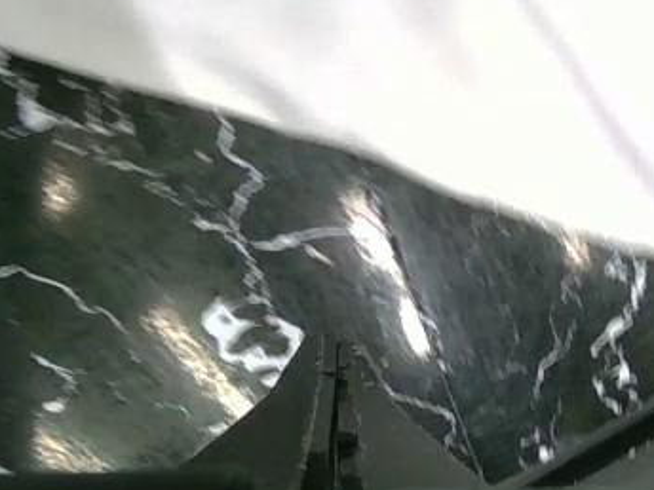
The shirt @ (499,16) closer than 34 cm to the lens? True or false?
True.

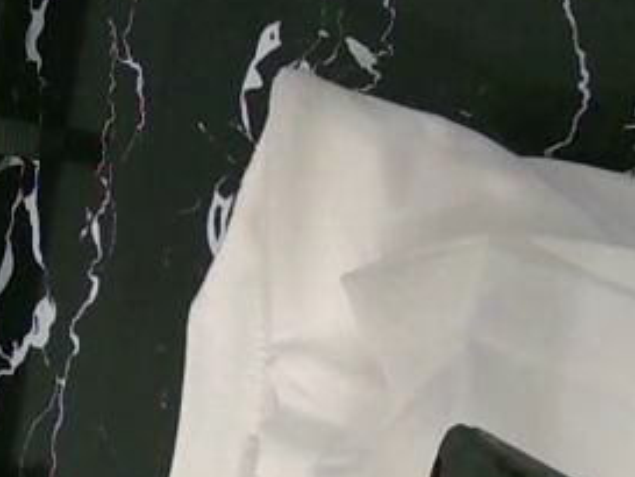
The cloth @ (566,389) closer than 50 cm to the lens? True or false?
True.

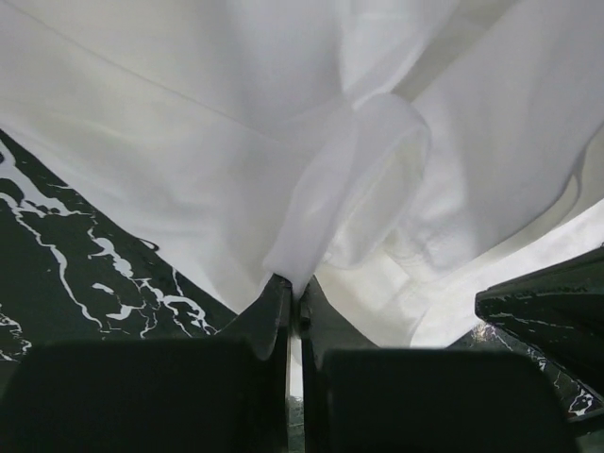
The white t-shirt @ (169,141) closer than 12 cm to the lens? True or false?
False.

